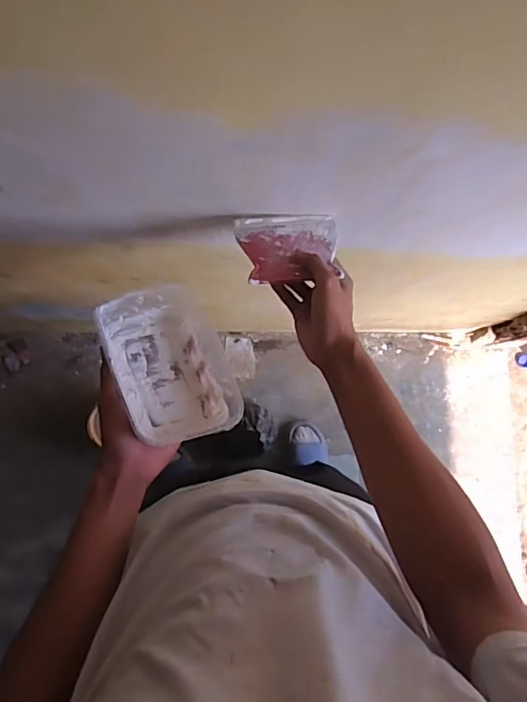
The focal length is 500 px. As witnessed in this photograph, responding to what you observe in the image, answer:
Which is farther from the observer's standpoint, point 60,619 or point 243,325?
point 243,325

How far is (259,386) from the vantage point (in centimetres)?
149.6

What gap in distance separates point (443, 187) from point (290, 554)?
417 millimetres

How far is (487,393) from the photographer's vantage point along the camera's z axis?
1484mm

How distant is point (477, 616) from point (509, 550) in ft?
4.108

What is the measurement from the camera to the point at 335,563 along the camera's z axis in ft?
1.310

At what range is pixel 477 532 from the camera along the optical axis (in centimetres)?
42.3

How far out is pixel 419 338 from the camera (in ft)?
4.988

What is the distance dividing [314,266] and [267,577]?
0.313 m

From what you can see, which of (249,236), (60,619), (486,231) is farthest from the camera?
(486,231)

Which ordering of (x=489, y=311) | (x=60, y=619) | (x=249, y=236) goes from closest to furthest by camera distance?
(x=60, y=619) < (x=249, y=236) < (x=489, y=311)

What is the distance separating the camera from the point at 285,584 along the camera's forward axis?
366mm

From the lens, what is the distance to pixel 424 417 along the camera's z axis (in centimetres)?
148.7

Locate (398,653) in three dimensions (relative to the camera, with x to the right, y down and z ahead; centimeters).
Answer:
(8.4, 18.9, 31.1)

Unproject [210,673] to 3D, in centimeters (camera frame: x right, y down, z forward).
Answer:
(-3.1, 19.1, 29.5)

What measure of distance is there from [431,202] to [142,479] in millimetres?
449

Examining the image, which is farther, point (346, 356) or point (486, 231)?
point (486, 231)

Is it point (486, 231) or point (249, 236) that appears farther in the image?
point (486, 231)

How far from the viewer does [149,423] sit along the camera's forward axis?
53.4 centimetres

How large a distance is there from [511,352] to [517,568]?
63.6 cm

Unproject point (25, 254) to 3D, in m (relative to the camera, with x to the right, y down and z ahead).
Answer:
(-0.353, -0.142, 0.738)

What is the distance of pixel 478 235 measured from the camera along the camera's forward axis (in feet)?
2.203

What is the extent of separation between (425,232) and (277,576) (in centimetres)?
47.7
